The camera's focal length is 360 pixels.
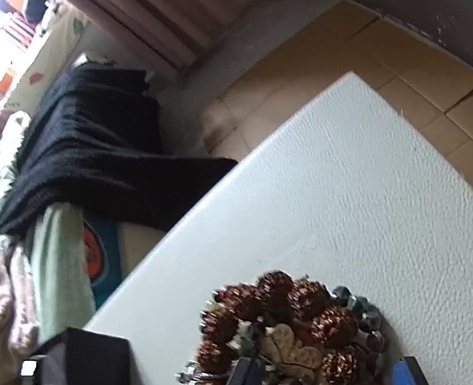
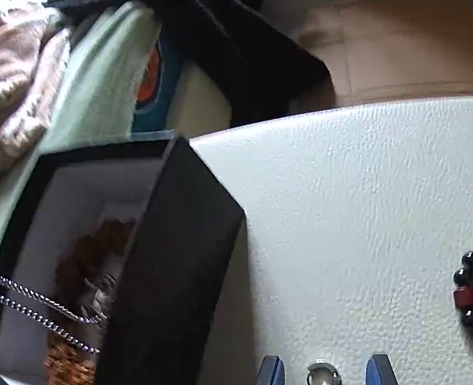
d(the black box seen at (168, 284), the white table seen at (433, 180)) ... 113 mm
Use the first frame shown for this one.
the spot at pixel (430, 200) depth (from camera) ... 148 mm
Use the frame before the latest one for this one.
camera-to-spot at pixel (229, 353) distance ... 163 mm
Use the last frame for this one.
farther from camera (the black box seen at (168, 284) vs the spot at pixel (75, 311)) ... the spot at pixel (75, 311)
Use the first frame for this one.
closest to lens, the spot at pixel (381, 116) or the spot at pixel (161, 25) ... the spot at pixel (381, 116)
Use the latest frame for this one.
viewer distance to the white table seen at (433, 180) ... 134 mm
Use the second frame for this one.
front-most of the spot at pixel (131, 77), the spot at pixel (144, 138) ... the spot at pixel (144, 138)
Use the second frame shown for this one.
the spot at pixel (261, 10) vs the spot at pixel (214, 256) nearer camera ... the spot at pixel (214, 256)
